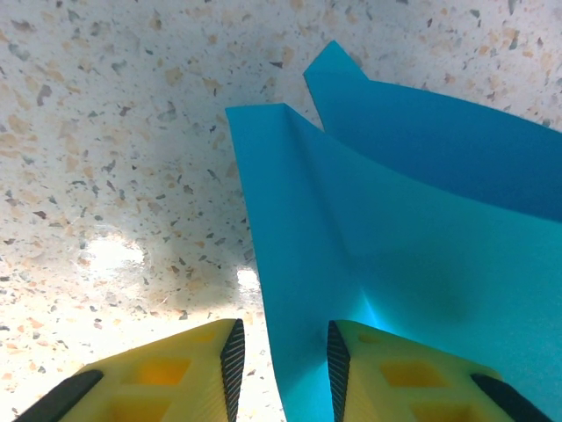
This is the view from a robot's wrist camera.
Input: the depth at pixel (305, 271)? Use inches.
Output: 3.9
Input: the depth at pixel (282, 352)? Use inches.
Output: 3.8
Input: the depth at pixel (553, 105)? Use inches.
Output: 3.9
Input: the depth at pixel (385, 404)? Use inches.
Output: 2.1
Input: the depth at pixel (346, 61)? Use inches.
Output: 3.4
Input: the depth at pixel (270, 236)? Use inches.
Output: 3.7
